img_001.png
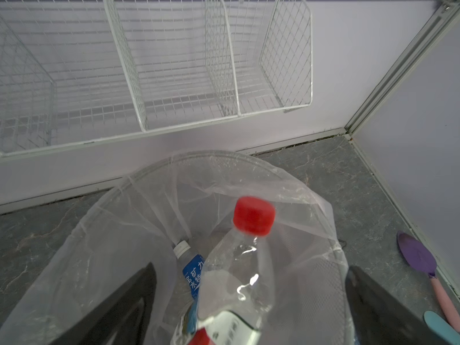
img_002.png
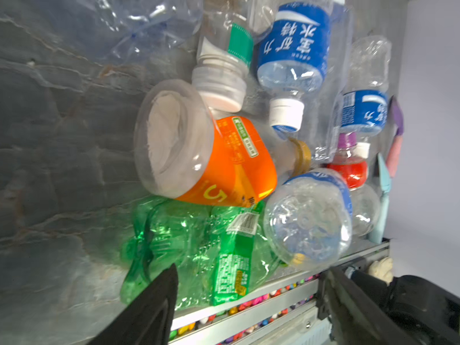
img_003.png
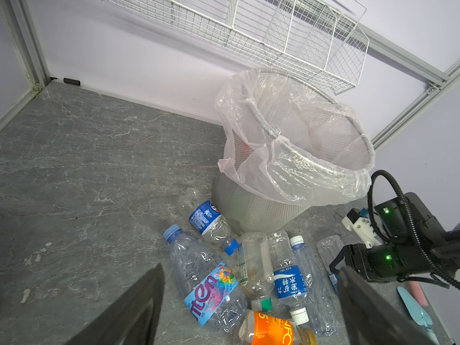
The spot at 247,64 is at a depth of 22.7 inches.
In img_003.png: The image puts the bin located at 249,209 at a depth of 15.2 inches.
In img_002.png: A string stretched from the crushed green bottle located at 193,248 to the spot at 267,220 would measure 2.3 inches.
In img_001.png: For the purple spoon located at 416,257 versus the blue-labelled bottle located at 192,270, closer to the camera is the blue-labelled bottle.
